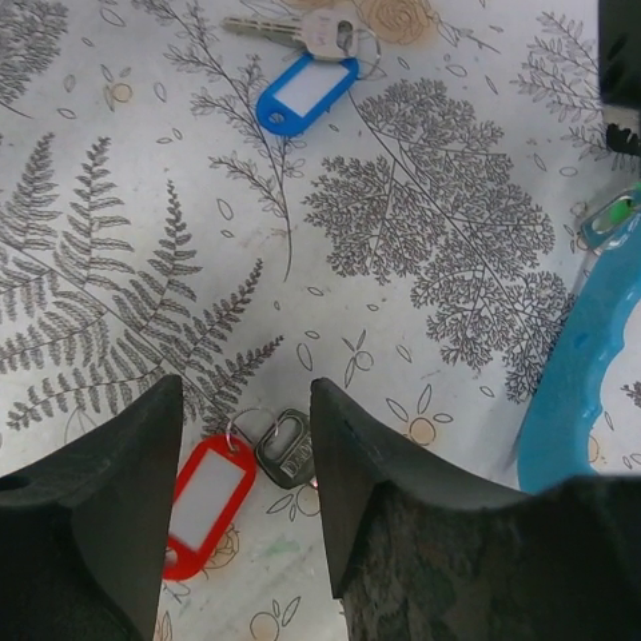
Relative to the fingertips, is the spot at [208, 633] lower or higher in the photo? lower
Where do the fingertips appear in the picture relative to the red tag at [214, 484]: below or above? above
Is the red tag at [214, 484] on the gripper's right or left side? left
